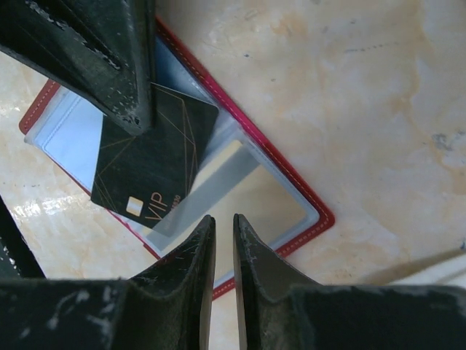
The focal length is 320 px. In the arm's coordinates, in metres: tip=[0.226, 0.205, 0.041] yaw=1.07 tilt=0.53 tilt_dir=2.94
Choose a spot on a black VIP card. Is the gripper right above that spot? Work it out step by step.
Black VIP card: at (149, 162)
Where the gripper would land: (231, 201)
Gap right in the picture: about -0.044 m
Gap up in the picture: about 0.020 m
Picture right, in the arm's axes = (cos(yaw), sin(yaw)) = (cos(1.07), sin(1.07)) = (0.480, 0.877)
Picture up, in the arm's axes = (-sin(yaw), cos(yaw)) = (-0.877, 0.480)
Move = gap right * picture right + gap up * picture up = -0.044 * (0.480, 0.877) + 0.020 * (-0.877, 0.480) = (-0.039, -0.029) m
Goal = tip + move = (0.226, 0.205) + (-0.039, -0.029) = (0.187, 0.176) m
Distance to move = sqrt((-0.039)^2 + (-0.029)^2) = 0.049 m
Lined up (within 0.02 m)? 0.049 >= 0.02, so no
